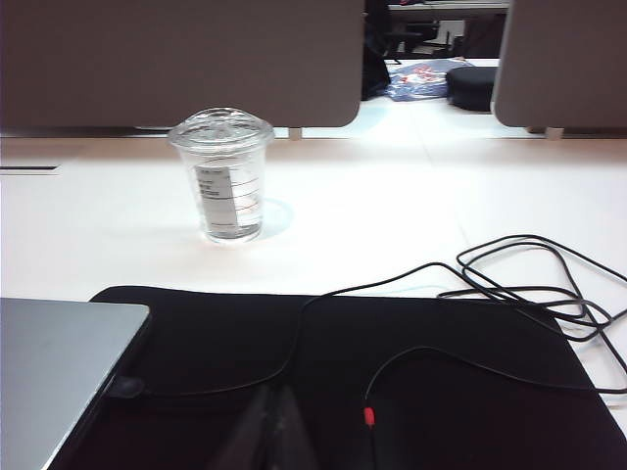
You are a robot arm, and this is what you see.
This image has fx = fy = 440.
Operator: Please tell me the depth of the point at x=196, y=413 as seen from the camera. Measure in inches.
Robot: 10.4 inches
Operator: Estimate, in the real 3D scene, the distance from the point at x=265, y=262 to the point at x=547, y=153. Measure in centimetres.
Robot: 46.8 centimetres
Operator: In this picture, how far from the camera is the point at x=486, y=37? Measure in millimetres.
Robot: 2268 millimetres
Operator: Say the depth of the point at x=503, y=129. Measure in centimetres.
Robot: 74.8 centimetres
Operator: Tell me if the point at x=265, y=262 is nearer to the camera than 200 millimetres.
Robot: no
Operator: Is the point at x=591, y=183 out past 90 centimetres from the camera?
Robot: no
